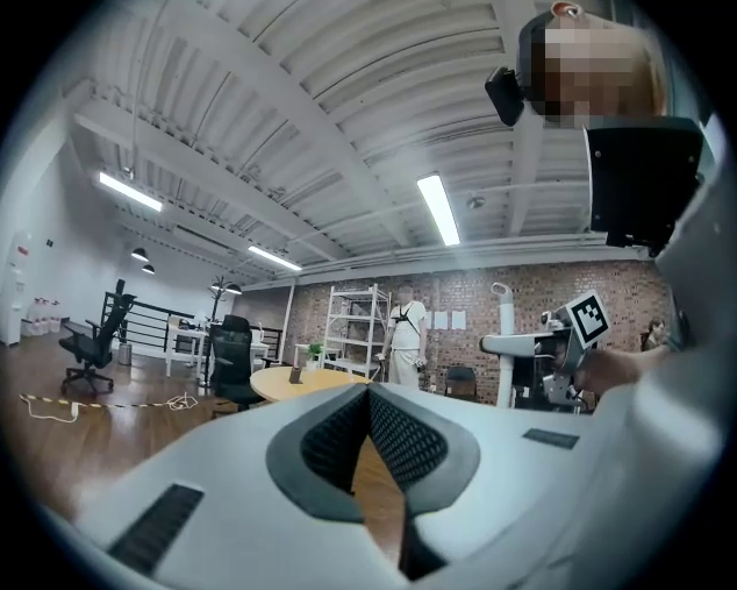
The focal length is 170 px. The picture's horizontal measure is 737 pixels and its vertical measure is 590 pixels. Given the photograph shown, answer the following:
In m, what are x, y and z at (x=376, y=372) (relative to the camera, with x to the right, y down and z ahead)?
(0.189, 2.018, 4.329)

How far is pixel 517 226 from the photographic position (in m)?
3.052

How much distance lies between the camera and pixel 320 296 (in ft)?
22.794

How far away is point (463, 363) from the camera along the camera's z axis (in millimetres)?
3822

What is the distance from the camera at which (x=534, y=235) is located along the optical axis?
140.65 inches

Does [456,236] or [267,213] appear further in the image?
[267,213]

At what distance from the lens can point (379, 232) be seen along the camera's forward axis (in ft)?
15.880

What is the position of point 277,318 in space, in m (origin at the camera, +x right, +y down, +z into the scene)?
(-4.426, 1.129, 7.995)

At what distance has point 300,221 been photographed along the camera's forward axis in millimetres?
4394

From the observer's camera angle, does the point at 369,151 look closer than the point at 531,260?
Yes

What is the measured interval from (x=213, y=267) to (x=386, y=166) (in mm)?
10134

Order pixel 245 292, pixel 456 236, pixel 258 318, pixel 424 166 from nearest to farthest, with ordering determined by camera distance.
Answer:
1. pixel 424 166
2. pixel 456 236
3. pixel 258 318
4. pixel 245 292

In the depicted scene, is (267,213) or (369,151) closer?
(369,151)

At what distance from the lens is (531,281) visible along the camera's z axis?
339.8 cm

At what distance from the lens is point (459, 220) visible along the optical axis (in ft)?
12.712

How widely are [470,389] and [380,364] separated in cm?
236.6

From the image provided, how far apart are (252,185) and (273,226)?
1084 millimetres

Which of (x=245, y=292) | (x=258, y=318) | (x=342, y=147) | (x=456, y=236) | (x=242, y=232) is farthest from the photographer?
(x=245, y=292)

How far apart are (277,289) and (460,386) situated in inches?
347.94

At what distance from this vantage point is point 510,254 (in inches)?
147.57

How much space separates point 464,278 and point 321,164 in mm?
4217

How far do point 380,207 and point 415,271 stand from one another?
95.17 inches

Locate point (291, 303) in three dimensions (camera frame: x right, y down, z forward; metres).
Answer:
(-3.530, 0.373, 7.692)
